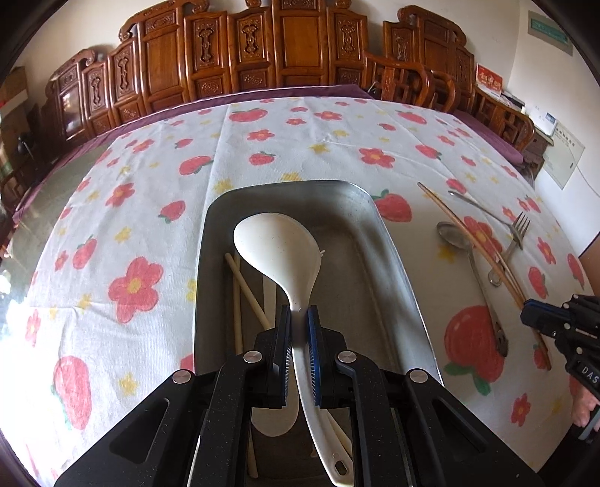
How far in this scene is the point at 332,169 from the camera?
27.9cm

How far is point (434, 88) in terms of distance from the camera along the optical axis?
0.510 meters

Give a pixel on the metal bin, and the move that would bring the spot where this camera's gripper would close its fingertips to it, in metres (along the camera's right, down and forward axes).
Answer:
(387,241), offset (0.058, -0.043, 0.015)

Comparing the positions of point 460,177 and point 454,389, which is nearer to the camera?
point 454,389

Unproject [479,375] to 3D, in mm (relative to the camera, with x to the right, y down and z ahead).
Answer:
(152, 102, 130)

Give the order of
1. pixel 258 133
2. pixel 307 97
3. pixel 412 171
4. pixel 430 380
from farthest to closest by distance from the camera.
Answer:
pixel 307 97 → pixel 258 133 → pixel 412 171 → pixel 430 380

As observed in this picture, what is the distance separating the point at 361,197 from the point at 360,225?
27 mm

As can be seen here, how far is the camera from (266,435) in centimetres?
11.1

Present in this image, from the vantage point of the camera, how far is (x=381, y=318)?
0.165m

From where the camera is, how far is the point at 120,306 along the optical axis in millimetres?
165

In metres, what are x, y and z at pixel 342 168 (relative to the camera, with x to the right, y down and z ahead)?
(0.055, -0.112, 0.280)

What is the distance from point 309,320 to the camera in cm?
10.6

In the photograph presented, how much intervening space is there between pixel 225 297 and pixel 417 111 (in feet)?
2.123

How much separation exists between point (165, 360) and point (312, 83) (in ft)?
4.072

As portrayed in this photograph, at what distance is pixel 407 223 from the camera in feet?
0.742

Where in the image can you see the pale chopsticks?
[248, 289]

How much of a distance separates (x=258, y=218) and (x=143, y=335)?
0.458 feet

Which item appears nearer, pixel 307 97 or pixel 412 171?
pixel 412 171

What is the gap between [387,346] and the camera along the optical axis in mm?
152
